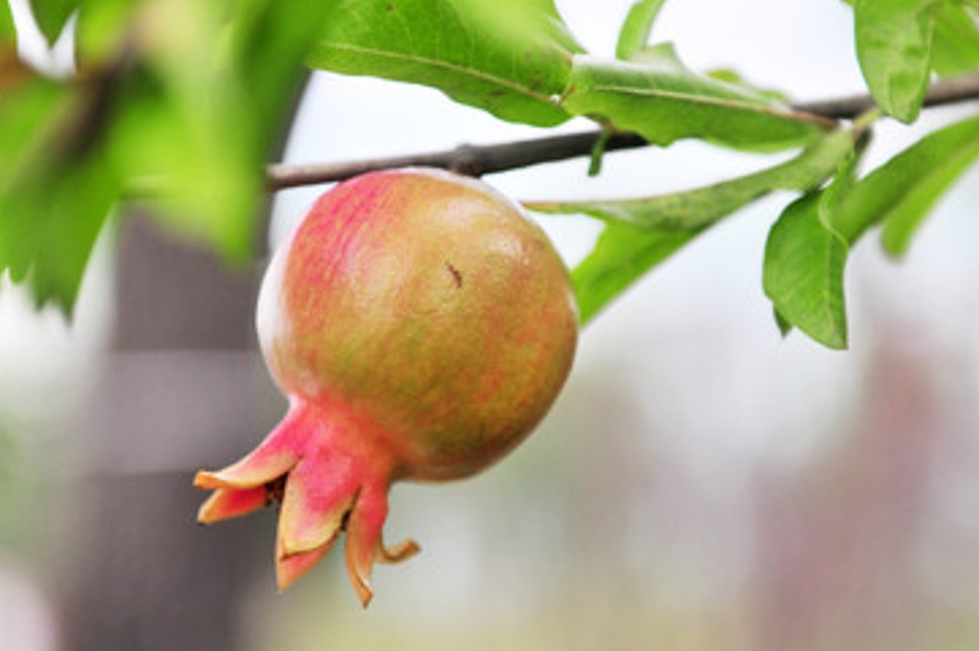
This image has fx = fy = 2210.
**Question:** Before I go further, how long is the unripe pomegranate near (397, 359)?
**Answer:** About 68 millimeters

**Question:** Determine the length of the green leaf near (717, 193).
**Answer:** About 51 millimeters

**Question:** From this photo, how wide is the unripe pomegranate near (397, 359)?
**Answer:** About 46 millimeters

